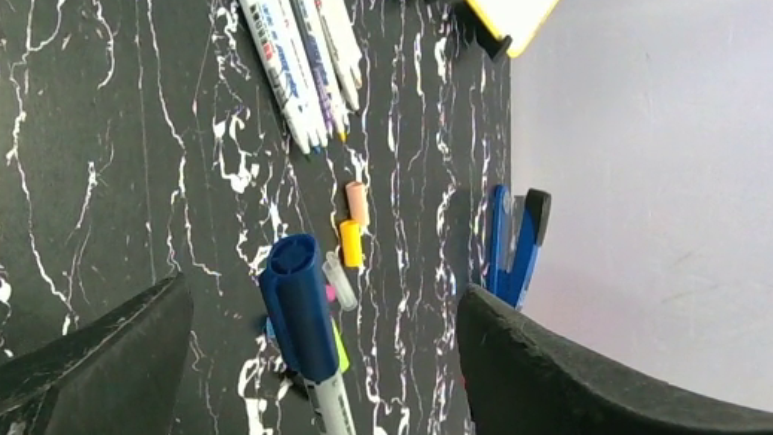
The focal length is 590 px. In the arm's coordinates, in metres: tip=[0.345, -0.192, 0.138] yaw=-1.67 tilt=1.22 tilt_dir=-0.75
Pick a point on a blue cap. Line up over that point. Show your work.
Blue cap: at (289, 282)
Spot straight below the gripper: (31, 265)
Offset right in the picture ≈ -0.023 m, ignoring height (the point only appears right of the landing spot because of the viewpoint)
Offset up in the picture ≈ 0.006 m, ignoring height (the point only appears below the landing spot because of the viewpoint)
Picture right, in the arm's axes = (cos(yaw), sin(yaw)) = (cos(-1.67), sin(-1.67)) = (-0.099, -0.995)
Picture up, in the arm's axes = (-sin(yaw), cos(yaw)) = (0.995, -0.099)
Move = offset right × picture right + offset up × picture up = -0.023 × (-0.099, -0.995) + 0.006 × (0.995, -0.099) = (0.008, 0.022) m
Goal = tip + move = (0.345, -0.192) + (0.008, 0.022) = (0.353, -0.170) m
Distance to move = √(0.008² + 0.022²) = 0.023 m
Lined up to begin with (within 0.02 m)? 0.023 ≥ 0.02, so no
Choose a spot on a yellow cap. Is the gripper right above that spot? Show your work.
Yellow cap: at (349, 230)
Spot straight below the gripper: (31, 265)
Offset right in the picture ≈ 0.218 m
Offset up in the picture ≈ 0.007 m
Picture right, in the arm's axes = (cos(yaw), sin(yaw)) = (cos(-1.67), sin(-1.67)) = (-0.099, -0.995)
Picture up, in the arm's axes = (-sin(yaw), cos(yaw)) = (0.995, -0.099)
Move = offset right × picture right + offset up × picture up = 0.218 × (-0.099, -0.995) + 0.007 × (0.995, -0.099) = (-0.015, -0.218) m
Goal = tip + move = (0.345, -0.192) + (-0.015, -0.218) = (0.330, -0.410) m
Distance to move = √((-0.015)² + (-0.218)²) = 0.219 m
Lined up (within 0.02 m)? 0.219 ≥ 0.02, so no
